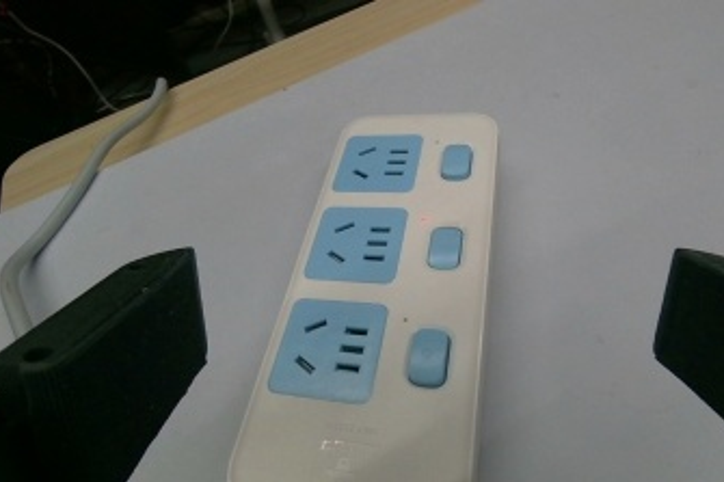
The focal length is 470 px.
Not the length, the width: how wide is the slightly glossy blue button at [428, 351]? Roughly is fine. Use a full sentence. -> The physical width of the slightly glossy blue button at [428, 351] comes out to 12 millimetres.
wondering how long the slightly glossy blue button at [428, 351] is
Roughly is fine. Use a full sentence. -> The physical length of the slightly glossy blue button at [428, 351] comes to roughly 17 millimetres.
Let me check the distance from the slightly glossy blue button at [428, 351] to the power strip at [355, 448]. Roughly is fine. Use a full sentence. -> The power strip at [355, 448] lies at a distance from the slightly glossy blue button at [428, 351] of about 35 millimetres.
